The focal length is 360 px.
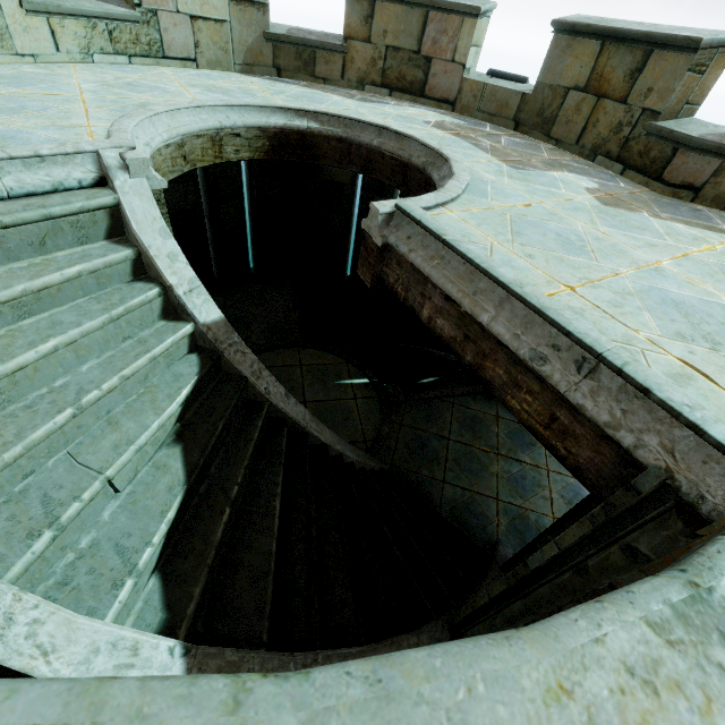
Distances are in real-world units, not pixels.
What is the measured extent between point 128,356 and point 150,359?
0.15 meters

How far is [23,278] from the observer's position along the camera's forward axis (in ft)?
8.04

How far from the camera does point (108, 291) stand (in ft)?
9.37

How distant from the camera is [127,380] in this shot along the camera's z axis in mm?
2756

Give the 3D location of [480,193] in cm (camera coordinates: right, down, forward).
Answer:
(118, -169, 361)

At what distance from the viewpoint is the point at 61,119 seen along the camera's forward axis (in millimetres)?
3447

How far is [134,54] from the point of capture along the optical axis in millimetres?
5781

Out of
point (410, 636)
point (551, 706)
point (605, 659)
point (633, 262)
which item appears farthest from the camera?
point (410, 636)

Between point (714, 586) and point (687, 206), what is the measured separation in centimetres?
505

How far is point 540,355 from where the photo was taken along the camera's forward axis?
6.55 feet

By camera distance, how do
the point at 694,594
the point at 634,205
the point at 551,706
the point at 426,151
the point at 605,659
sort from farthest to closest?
1. the point at 426,151
2. the point at 634,205
3. the point at 694,594
4. the point at 605,659
5. the point at 551,706

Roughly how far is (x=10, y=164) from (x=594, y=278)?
4.18 m

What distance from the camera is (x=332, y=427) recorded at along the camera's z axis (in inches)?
265

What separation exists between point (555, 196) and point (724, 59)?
2773 millimetres

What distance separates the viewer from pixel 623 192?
4402 millimetres

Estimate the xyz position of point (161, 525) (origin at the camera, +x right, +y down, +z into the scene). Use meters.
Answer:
(-1.38, 1.11, 2.48)

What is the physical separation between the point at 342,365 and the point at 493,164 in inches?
187

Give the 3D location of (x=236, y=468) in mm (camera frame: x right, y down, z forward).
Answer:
(-1095, 918, 3143)

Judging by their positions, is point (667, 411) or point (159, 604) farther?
point (159, 604)

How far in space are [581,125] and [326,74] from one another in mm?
4695

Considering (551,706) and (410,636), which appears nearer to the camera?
(551,706)

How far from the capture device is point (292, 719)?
0.70 metres
